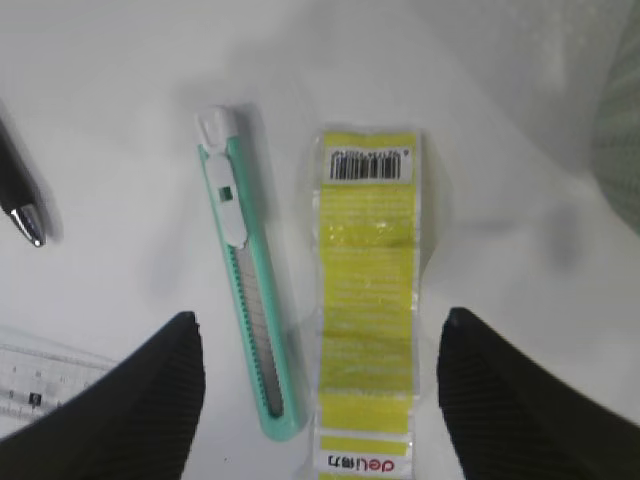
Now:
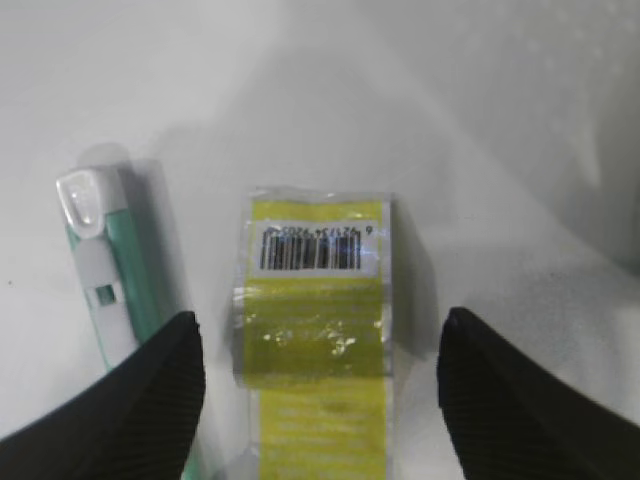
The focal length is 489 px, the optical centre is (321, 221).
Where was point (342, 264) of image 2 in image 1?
[387, 175]
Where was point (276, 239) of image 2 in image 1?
[341, 159]
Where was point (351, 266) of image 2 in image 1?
[393, 176]
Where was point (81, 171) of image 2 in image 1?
[210, 108]
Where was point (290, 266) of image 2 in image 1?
[351, 177]
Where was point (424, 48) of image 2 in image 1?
[449, 25]
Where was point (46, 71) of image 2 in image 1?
[181, 39]
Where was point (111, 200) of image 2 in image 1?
[230, 129]
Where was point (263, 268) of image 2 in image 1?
[332, 178]
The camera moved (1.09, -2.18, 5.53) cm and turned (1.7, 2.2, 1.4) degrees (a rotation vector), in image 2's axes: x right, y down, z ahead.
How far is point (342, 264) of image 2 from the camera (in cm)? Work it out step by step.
Match in image 1: (387, 175)
Lens distortion: small
Corrected for the turn = (387, 175) rotated by (-1.7, -2.2, -1.4) degrees = (367, 188)
Parallax in y = 188 - 264 = -76 px
Pixels from centre = 188 - 221 = -33 px
Depth = (focal length · move down - pixels from centre · move ahead) / parallax = (489 · (-2.18) - (-33) · 5.53) / (-76) = (-1066.02 - (-182.49)) / (-76) = -883.53 / (-76) = 11.6 cm
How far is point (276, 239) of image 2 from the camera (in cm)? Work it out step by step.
Match in image 1: (341, 159)
Lens distortion: small
Corrected for the turn = (341, 159) rotated by (-1.7, -2.2, -1.4) degrees = (321, 173)
Parallax in y = 173 - 239 = -66 px
Pixels from centre = 173 - 221 = -48 px
Depth = (focal length · move down - pixels from centre · move ahead) / parallax = (489 · (-2.18) - (-48) · 5.53) / (-66) = (-1066.02 - (-265.44)) / (-66) = -800.58 / (-66) = 12.1 cm
